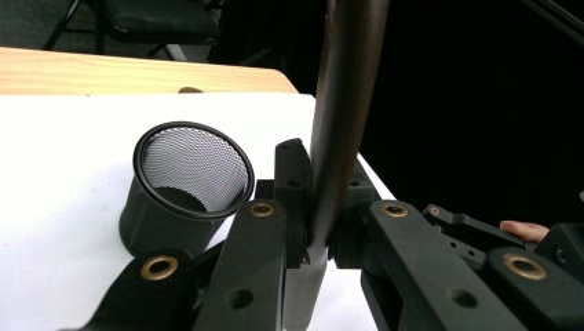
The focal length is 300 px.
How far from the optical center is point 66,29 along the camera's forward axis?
1.024 meters

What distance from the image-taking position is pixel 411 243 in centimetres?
6.4

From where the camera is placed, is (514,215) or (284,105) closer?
(284,105)

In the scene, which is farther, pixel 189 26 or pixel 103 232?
pixel 189 26

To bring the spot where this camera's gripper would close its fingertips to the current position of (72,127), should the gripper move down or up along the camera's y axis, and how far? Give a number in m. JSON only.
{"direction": "up", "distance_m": 0.040}

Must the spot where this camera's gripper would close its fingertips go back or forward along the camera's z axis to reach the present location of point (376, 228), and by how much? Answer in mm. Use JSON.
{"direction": "back", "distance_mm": 40}

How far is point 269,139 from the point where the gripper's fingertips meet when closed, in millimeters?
339

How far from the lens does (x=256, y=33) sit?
1338 millimetres

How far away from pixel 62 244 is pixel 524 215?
3.655ft

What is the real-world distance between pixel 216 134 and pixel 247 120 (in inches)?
7.62

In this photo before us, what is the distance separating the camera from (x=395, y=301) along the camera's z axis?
70 millimetres

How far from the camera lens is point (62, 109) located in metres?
0.304

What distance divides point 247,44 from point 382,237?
57.46 inches

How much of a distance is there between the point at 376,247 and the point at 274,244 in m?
0.025

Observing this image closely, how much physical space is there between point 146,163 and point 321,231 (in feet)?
0.625

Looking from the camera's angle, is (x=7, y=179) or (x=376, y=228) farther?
(x=7, y=179)

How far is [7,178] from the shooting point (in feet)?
0.791

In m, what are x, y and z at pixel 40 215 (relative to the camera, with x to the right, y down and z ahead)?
(-0.201, 0.040, 0.237)

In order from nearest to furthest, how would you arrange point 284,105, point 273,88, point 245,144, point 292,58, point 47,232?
point 47,232 → point 245,144 → point 284,105 → point 273,88 → point 292,58

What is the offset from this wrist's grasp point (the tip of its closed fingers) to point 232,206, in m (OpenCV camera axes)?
(-0.053, 0.027, 0.104)

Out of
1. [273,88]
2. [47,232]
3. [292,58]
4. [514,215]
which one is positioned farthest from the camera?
[292,58]

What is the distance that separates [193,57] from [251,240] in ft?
5.449

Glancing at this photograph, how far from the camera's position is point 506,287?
0.182 feet

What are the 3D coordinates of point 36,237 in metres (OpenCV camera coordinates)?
(-0.195, 0.055, 0.227)

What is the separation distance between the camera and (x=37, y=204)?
24.1 centimetres

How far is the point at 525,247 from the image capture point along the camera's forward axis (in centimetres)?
16.5

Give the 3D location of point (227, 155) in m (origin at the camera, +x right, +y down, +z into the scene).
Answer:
(-0.055, -0.009, 0.259)
